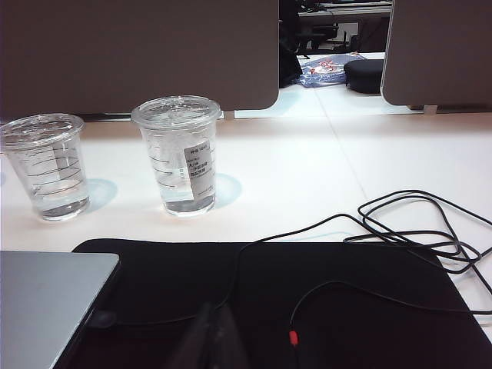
**How deep is the white sticker relative to the fingertips, in the gripper's pointing direction? Answer in a sentence.**
Depth-wise, along the approach, the white sticker lies in front of the fingers by 0.277 m.

**Compute the distance between the fingertips and the cup near column 177, row 124. Answer in a sentence.**
Measured from the fingertips, the cup near column 177, row 124 is 0.284 m away.

**What direction, left or right, puts the gripper in line with the white sticker? Answer in a sentence.**
With respect to the fingers, the white sticker is located on the left.

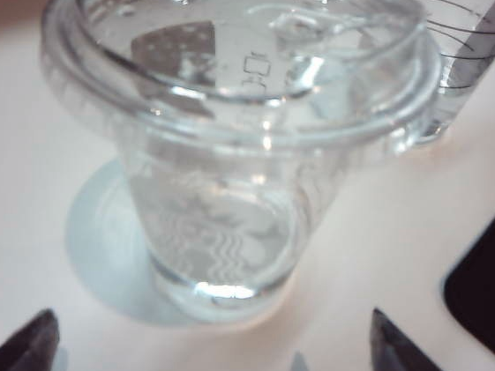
**How deep is the cup near column 242, row 77 relative to the fingertips, in the gripper's pointing direction? Answer in a sentence.**
Depth-wise, along the approach, the cup near column 242, row 77 lies in front of the fingers by 0.208 m.

